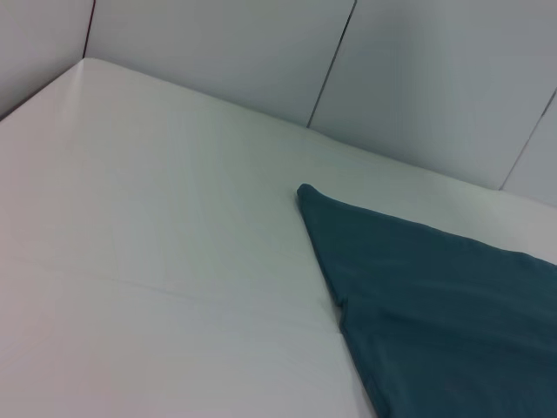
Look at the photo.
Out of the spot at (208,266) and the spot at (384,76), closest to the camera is the spot at (208,266).
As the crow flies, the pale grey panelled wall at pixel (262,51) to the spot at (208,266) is 0.556 m.
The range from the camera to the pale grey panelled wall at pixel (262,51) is 0.879 m.
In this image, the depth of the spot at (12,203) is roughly 0.405 m.
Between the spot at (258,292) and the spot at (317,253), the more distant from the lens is the spot at (317,253).
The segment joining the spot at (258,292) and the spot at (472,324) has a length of 0.206 m.
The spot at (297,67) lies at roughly 0.895 m from the camera.
